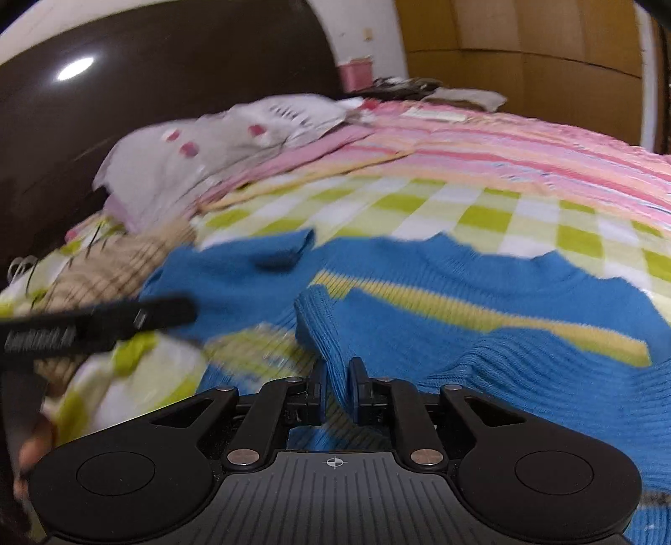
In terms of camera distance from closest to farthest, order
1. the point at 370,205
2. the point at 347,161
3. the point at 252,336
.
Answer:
the point at 252,336
the point at 370,205
the point at 347,161

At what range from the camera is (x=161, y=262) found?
1.109 feet

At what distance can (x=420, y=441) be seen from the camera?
0.199ft

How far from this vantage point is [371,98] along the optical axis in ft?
3.93

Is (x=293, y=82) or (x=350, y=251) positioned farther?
(x=293, y=82)

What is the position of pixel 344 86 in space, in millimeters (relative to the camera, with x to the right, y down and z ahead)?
(37, -929, 1212)

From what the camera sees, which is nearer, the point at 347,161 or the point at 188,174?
the point at 188,174

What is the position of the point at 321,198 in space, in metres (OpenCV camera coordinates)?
(-0.020, -0.128, 0.429)

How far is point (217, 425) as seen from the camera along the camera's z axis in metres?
0.07

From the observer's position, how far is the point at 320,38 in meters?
1.02

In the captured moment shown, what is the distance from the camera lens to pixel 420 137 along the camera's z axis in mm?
680

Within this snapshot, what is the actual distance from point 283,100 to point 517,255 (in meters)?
0.72

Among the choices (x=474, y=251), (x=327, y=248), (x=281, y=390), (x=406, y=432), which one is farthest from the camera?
(x=327, y=248)

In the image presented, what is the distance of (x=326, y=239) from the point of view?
12.87 inches

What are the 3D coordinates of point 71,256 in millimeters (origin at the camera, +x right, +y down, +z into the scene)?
(-573, -72, 495)

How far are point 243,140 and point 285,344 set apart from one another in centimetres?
48.9

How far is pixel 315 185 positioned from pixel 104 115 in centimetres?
64.5

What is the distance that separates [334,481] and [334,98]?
56.40 inches

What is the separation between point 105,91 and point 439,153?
33.96 inches

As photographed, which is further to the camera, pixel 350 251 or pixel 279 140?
pixel 279 140

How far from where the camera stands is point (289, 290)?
0.26 meters

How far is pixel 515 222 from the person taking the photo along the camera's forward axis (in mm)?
298

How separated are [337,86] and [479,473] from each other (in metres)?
1.47
